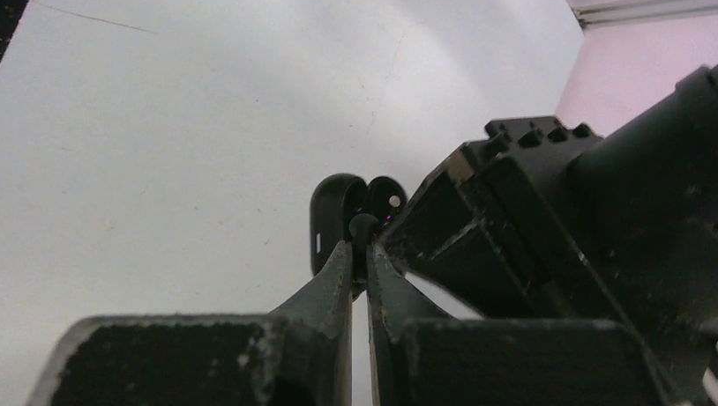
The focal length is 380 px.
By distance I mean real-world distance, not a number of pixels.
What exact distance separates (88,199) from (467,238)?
0.305 meters

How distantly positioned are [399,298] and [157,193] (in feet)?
1.018

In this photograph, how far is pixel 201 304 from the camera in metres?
0.380

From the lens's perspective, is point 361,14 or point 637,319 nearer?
point 637,319

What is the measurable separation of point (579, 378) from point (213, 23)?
0.373 m

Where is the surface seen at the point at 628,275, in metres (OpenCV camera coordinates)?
(0.070, 0.019, 0.098)

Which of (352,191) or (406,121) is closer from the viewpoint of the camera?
(352,191)

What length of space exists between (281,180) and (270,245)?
72 mm

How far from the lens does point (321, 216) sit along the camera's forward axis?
18.6 cm

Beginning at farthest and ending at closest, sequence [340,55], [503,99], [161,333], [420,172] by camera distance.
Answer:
[503,99]
[420,172]
[340,55]
[161,333]

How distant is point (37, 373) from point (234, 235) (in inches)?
7.48

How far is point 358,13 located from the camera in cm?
41.3

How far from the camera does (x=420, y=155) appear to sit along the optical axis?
52.2cm

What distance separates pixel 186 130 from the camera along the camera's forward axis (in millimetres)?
336

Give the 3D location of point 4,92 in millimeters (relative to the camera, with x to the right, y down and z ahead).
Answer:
(-244, -76, 261)

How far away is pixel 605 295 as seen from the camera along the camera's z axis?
9.4 centimetres

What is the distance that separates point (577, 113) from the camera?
70.3cm

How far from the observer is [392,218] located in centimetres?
18.7

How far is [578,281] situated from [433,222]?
0.064 m

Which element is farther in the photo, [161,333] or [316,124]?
[316,124]

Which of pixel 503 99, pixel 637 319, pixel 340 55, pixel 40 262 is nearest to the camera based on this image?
pixel 637 319

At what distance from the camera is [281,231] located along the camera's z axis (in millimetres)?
417

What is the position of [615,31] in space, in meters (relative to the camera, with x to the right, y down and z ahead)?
(0.481, -0.323, 0.702)
